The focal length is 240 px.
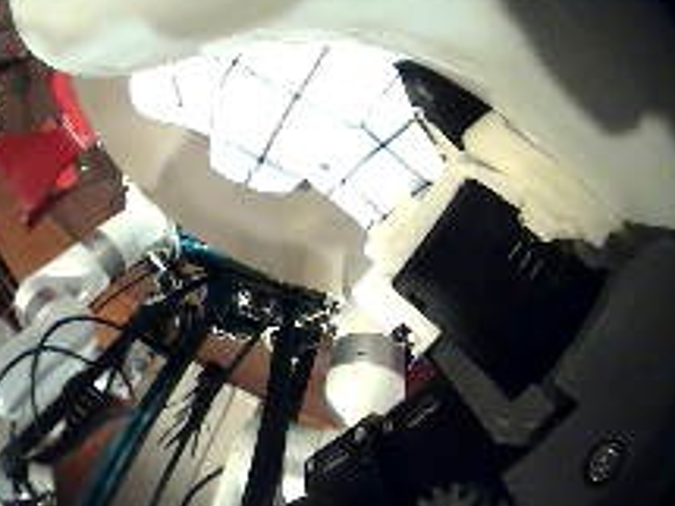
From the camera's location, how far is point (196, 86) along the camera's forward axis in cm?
17.0

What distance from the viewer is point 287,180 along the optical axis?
179 mm

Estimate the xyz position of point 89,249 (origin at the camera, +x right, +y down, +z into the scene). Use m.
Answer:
(-0.385, -0.003, 0.252)

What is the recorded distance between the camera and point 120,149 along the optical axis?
0.242 metres

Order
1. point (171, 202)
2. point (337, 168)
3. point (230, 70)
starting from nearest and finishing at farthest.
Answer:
1. point (230, 70)
2. point (337, 168)
3. point (171, 202)

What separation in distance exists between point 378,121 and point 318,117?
1.98 inches

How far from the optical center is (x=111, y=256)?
0.281m

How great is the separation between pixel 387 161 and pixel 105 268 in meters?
0.428

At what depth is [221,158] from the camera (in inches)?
6.48

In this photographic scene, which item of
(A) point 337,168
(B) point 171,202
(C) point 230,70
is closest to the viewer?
(C) point 230,70

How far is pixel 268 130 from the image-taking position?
15.7 centimetres

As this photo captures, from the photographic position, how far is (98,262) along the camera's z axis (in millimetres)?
260

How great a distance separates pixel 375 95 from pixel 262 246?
0.216m

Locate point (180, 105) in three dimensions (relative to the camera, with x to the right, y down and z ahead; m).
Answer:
(-0.156, -0.153, 0.186)

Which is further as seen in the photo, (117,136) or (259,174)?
(117,136)

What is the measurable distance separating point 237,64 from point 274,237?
0.189m

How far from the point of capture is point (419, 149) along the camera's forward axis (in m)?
0.182

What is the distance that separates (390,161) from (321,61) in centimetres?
9.8

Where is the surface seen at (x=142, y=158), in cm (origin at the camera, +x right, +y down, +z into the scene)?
(-26.2, -13.1, 24.6)

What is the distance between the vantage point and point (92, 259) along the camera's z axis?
0.252 meters

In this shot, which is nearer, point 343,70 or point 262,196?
point 343,70

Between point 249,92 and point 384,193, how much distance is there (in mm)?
144

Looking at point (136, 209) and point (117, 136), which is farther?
point (136, 209)
